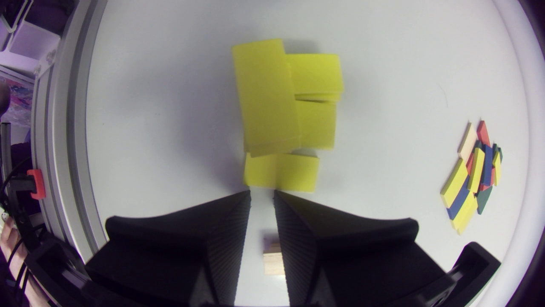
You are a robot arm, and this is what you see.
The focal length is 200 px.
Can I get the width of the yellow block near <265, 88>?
2.1cm
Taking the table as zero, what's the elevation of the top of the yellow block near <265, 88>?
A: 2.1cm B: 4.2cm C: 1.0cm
B: 4.2cm
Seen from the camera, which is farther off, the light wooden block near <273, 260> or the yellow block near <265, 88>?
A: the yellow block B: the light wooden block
B: the light wooden block
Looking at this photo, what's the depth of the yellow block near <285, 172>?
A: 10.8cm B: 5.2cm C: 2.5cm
A: 10.8cm
